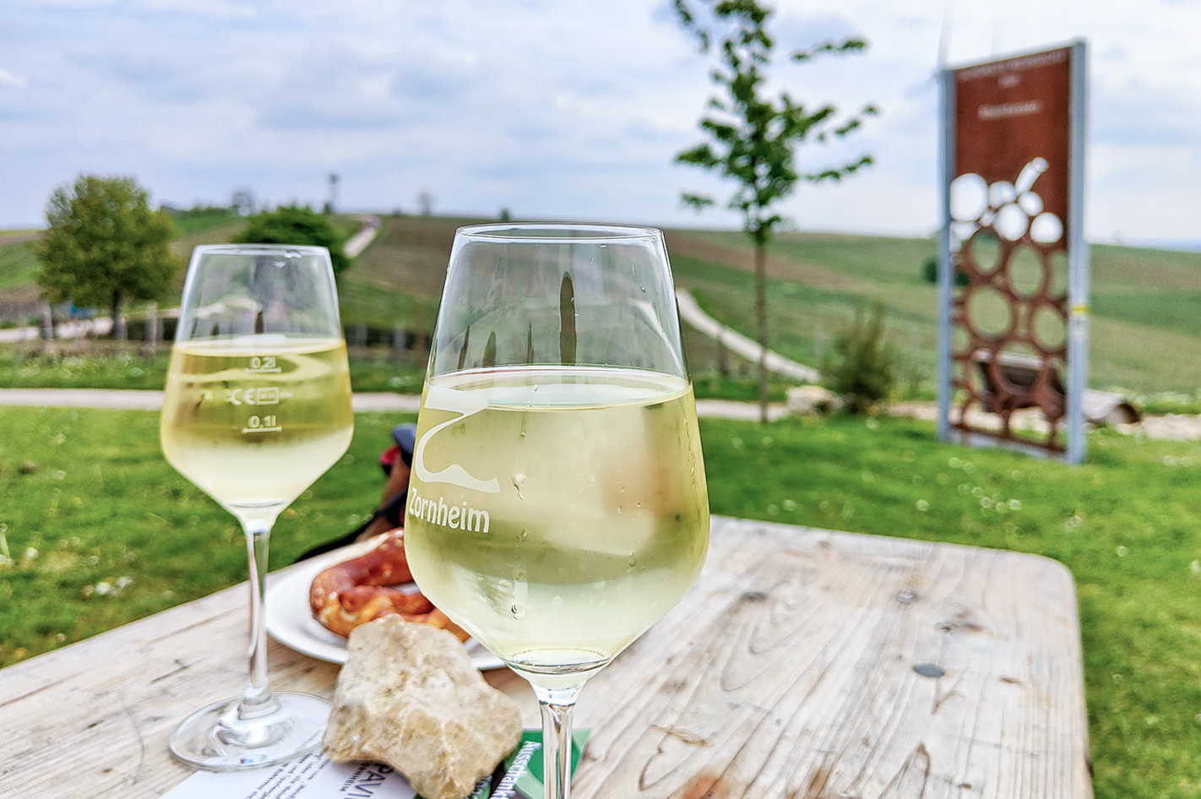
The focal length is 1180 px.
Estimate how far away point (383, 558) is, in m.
0.637
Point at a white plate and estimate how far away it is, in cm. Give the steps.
Pixel: (307, 628)
Endpoints: (267, 597), (502, 665)
Span in pixels = √((502 - 267)² + (665 - 597)²) = 245 px
True span ≈ 12.6 cm
Distance from the camera = focal length · true span / span in pixels = 1180 · 12.6 / 245 = 60.7 cm
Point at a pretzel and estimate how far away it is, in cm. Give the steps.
Pixel: (372, 591)
Endpoints: (310, 588), (467, 634)
Span in pixels = √((467 - 310)² + (634 - 588)²) = 164 px
True span ≈ 8.4 cm
Distance from the camera = focal length · true span / span in pixels = 1180 · 8.4 / 164 = 60.4 cm
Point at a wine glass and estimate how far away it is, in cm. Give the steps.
Pixel: (558, 455)
Endpoints: (554, 796), (558, 225)
Span in pixels = √((558 - 554)² + (796 - 225)²) = 571 px
True span ≈ 18.1 cm
Distance from the camera = focal length · true span / span in pixels = 1180 · 18.1 / 571 = 37.4 cm
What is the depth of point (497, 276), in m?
0.374
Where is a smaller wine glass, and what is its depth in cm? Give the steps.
Pixel: (258, 451)
Endpoints: (250, 768), (261, 245)
Span in pixels = √((261 - 250)² + (768 - 245)²) = 523 px
True span ≈ 23.7 cm
Distance from the camera = focal length · true span / span in pixels = 1180 · 23.7 / 523 = 53.5 cm
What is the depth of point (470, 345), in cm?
38.0
